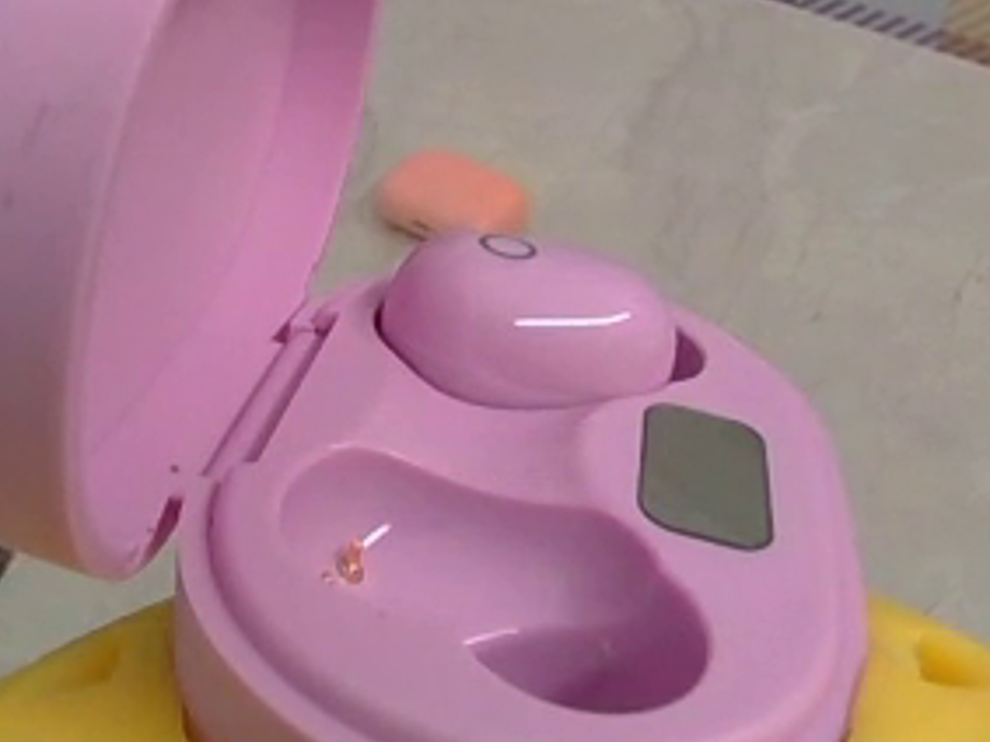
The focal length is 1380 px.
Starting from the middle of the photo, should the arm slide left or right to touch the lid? Left
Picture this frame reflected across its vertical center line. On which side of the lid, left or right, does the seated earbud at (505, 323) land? Left
